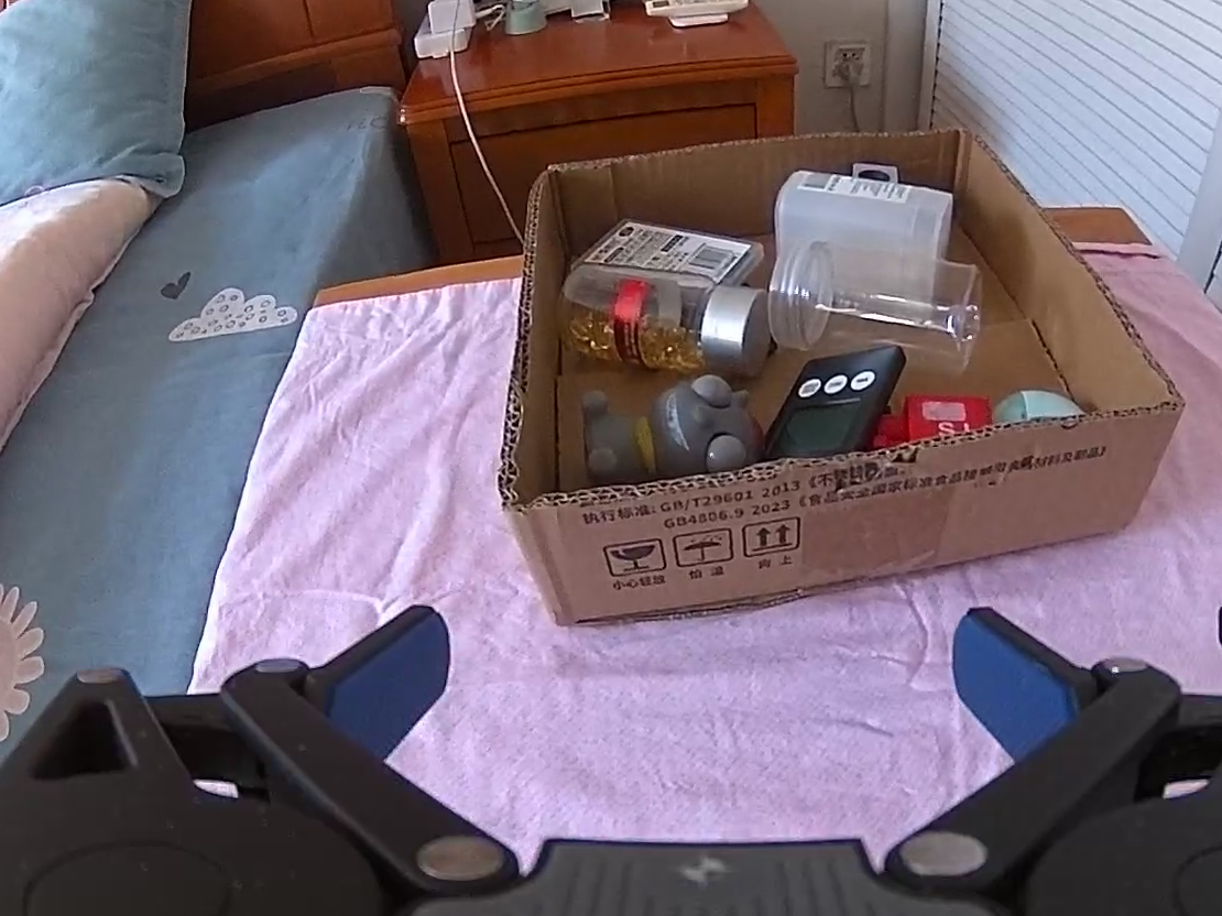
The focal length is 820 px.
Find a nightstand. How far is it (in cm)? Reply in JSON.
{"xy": [615, 86], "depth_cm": 89.2}
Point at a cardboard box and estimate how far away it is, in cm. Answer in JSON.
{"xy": [775, 529], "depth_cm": 28.1}
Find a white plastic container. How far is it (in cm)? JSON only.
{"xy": [885, 236], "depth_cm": 37.7}
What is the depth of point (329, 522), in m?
0.358
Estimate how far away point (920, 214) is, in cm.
36.9
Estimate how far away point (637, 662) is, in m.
0.301
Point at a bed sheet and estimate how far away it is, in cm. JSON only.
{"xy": [811, 718], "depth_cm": 28.0}
